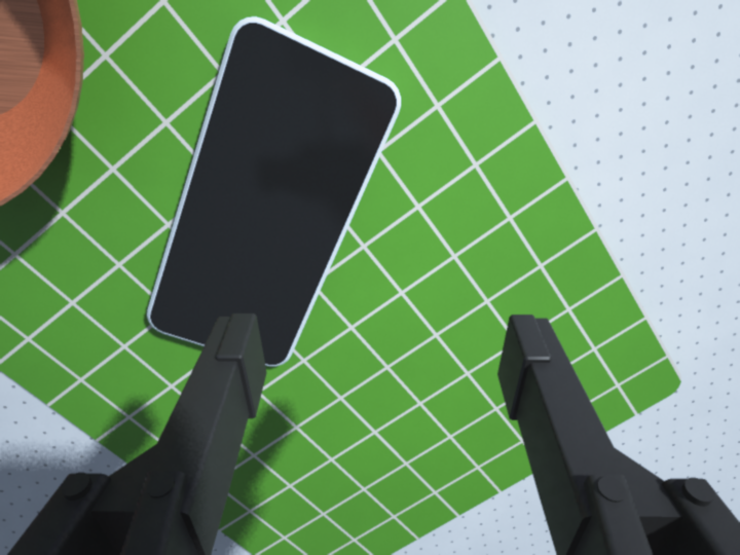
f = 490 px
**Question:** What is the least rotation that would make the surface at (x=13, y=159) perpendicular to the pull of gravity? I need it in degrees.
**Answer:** 52 degrees.

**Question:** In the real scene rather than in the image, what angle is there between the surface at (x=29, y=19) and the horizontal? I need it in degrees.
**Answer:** 0 degrees.

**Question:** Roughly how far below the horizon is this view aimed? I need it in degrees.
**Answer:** 65 degrees.

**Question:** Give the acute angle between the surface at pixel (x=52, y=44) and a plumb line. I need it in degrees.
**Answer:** 46 degrees.

